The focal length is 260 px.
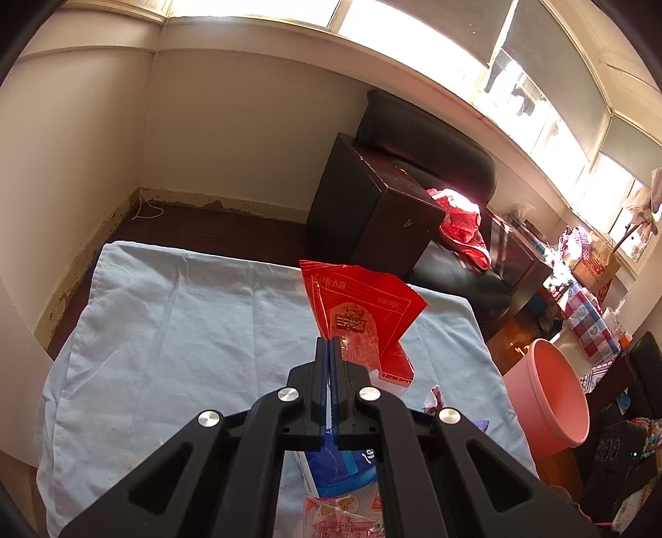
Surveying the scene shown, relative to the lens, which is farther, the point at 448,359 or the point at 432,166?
the point at 432,166

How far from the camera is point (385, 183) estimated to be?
54.4cm

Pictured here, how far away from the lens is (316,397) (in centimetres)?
8.0

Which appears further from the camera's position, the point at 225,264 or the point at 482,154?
the point at 482,154

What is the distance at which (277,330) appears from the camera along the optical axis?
0.247 meters

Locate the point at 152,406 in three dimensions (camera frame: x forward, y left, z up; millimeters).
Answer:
(147, 138, -98)

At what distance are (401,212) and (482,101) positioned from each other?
122.8 centimetres

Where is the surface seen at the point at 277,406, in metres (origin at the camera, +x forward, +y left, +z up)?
(0.072, 0.016, -0.039)

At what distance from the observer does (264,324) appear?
0.808 ft

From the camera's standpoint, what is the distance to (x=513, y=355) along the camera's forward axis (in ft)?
3.824

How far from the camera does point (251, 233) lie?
3.867 ft

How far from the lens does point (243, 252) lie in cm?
105.7

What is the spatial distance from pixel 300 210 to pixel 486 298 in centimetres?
100.2

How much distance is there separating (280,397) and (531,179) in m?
2.050

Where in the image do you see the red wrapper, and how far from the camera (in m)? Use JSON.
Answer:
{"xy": [363, 314], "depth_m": 0.162}

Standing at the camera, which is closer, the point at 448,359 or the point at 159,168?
the point at 448,359

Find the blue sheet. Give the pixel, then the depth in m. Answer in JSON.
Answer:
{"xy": [165, 330], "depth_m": 0.198}

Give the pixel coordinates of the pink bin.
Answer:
[555,397]

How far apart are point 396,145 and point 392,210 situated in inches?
22.62

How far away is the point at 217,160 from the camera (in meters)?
1.044
